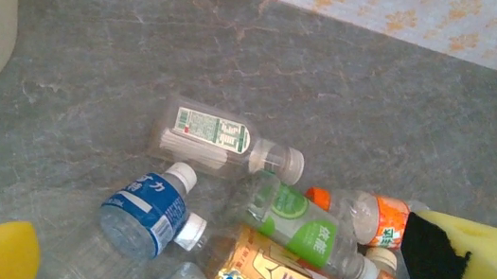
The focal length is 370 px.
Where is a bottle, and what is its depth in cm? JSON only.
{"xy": [198, 134], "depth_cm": 35.4}
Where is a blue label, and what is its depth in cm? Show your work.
Pixel: (148, 199)
Edge pixels: (128, 186), (175, 232)
Apparent size = √((175 - 128)² + (232 - 186)²) = 66 px
True size ≈ 5.6 cm
Distance from the camera = focal length · true size / apparent size = 370 · 5.6 / 66 = 31.4 cm
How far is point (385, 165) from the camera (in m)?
0.502
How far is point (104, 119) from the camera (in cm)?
38.8
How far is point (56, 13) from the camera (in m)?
0.423
